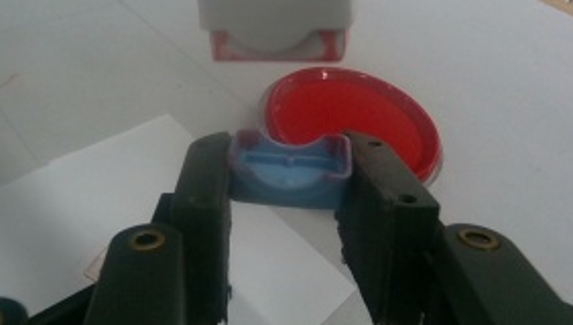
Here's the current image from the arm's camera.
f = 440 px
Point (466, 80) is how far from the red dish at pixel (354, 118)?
Approximately 10.3 centimeters.
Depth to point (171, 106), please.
I'd say 19.3 centimeters.
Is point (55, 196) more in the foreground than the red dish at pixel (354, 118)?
Yes
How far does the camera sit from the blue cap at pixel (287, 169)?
Estimated at 8.3 centimeters.
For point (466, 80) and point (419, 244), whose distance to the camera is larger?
point (466, 80)
